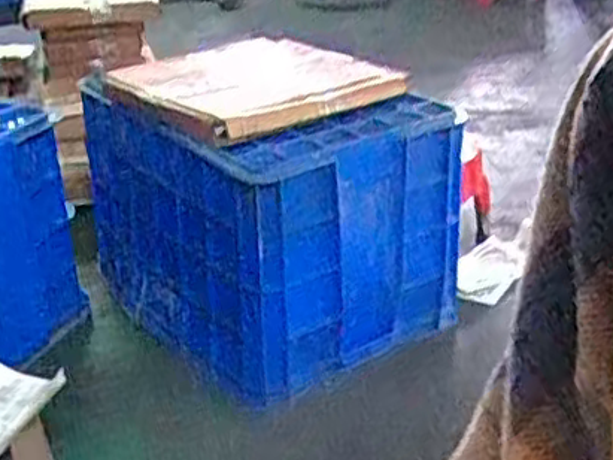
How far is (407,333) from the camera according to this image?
57.90 inches

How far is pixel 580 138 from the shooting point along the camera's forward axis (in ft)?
0.883

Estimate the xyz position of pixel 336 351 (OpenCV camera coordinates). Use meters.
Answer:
(0.046, 0.187, 1.393)

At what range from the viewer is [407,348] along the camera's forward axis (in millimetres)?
1478

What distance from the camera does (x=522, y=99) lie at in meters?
2.502

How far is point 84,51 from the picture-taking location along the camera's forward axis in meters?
2.629

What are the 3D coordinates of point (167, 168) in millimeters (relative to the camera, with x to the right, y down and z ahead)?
(-197, -88, 1272)

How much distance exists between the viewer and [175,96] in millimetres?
1415

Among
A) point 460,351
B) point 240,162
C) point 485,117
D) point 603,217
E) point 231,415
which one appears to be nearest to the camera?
point 603,217

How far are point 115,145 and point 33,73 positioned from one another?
4.492ft

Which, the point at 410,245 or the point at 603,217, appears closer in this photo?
the point at 603,217

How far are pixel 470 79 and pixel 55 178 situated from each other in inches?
59.90

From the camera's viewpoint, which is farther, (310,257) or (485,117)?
(485,117)

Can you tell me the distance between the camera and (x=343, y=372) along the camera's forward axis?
1.418 meters

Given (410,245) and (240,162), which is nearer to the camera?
(240,162)

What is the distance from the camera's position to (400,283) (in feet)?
4.668

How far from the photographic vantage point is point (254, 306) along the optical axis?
4.207 feet

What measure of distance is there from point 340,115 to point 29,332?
2.196 feet

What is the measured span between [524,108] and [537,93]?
110mm

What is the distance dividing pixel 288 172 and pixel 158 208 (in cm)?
22.1

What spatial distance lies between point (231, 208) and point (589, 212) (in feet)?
3.187

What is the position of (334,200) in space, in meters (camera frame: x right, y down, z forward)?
(0.039, -0.040, 1.250)

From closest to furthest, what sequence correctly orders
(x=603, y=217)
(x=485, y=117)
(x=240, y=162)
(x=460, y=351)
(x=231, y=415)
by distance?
(x=603, y=217) → (x=240, y=162) → (x=231, y=415) → (x=460, y=351) → (x=485, y=117)
